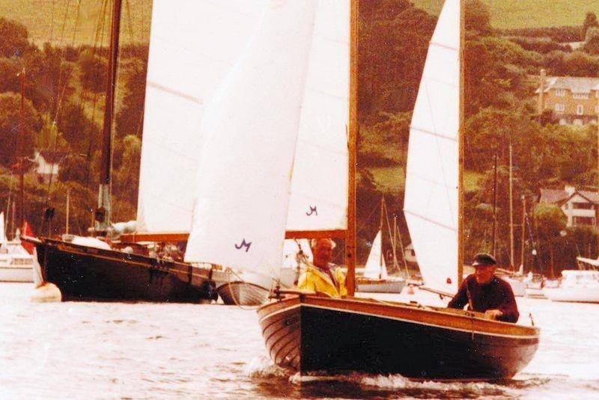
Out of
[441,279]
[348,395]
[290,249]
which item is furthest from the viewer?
[290,249]

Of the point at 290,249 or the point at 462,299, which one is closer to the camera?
the point at 462,299

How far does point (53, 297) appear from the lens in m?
41.7

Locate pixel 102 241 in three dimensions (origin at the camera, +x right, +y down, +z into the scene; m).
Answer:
(-7.00, 1.49, 41.44)

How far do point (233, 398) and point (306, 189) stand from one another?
4.21 meters

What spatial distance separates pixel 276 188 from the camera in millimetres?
17062

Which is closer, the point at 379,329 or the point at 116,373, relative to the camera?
the point at 379,329

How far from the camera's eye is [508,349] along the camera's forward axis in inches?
703

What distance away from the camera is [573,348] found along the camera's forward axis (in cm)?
2786

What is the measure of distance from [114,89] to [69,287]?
8.38 m

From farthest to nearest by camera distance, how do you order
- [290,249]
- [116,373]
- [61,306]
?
[290,249] → [61,306] → [116,373]

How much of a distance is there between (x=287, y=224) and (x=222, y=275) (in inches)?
1064

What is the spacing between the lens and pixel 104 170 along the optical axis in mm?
42812

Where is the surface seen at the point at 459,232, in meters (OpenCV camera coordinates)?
(3.82, 0.77, 27.80)

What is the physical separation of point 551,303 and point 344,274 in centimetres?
4756

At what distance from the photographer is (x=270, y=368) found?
18.9m

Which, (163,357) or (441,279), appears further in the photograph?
(441,279)

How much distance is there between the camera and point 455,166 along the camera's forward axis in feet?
95.8

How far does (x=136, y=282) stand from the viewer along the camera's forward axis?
41.1 meters

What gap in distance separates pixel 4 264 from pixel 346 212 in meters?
59.7

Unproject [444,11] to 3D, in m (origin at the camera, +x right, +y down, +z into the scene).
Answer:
(3.67, -4.77, 29.45)

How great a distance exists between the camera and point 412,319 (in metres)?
16.4

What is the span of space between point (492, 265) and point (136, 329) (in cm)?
1373
